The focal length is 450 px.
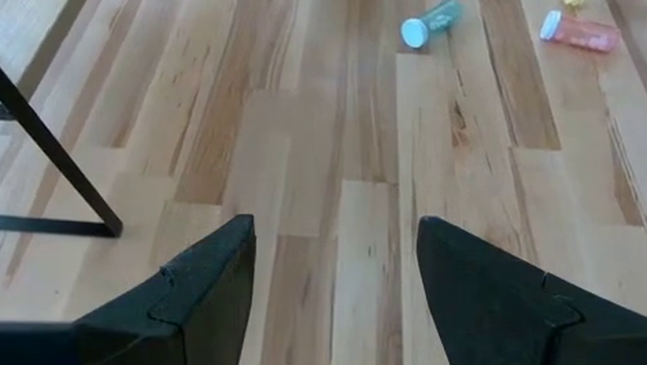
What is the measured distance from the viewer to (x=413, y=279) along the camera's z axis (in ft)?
0.988

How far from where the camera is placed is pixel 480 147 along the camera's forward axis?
1.168ft

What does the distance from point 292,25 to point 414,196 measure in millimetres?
213

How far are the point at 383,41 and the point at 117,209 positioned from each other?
0.276 metres

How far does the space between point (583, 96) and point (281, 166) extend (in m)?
0.266

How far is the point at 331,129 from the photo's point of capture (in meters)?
0.362

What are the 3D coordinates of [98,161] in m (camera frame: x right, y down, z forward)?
(-0.179, -0.017, 0.343)

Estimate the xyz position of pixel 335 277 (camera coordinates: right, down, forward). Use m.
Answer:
(0.007, 0.063, 0.300)

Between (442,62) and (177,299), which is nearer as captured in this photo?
(177,299)

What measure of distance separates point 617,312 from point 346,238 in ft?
0.823

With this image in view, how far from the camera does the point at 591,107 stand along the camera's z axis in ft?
1.246

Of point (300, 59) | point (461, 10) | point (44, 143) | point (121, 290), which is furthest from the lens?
point (461, 10)

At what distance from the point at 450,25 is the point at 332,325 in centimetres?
30.5

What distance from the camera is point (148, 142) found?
35.3 centimetres

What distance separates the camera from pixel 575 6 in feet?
1.466

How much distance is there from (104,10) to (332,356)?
39.8 cm

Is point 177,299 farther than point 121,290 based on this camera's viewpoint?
No

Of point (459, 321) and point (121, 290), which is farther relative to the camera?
point (121, 290)

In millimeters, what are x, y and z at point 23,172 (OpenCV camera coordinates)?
(-235, -8, 336)

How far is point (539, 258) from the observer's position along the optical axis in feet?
1.017

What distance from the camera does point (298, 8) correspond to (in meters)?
0.439

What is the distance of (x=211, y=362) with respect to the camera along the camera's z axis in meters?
0.070

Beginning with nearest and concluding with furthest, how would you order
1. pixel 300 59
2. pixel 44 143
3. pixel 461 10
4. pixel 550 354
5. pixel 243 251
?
pixel 550 354, pixel 243 251, pixel 44 143, pixel 300 59, pixel 461 10
